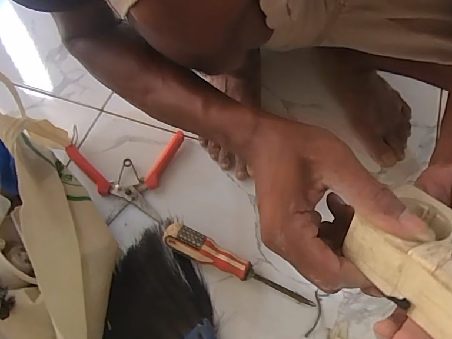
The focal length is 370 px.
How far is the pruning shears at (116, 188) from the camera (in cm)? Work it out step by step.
Opposite edges: (65, 148), (180, 148)
Physical size across the view ≈ 16.1 cm
Size in the image = 180 - 65 = 115 px
Distance = focal length · physical size / size in the image = 370 · 16.1 / 115 = 51.8 cm
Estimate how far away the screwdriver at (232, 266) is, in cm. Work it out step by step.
Opposite edges: (164, 228), (314, 306)
Physical size across the view ≈ 20.4 cm
Size in the image = √((314 - 164)² + (306 - 228)²) = 169 px
Distance = focal length · physical size / size in the image = 370 · 20.4 / 169 = 44.7 cm
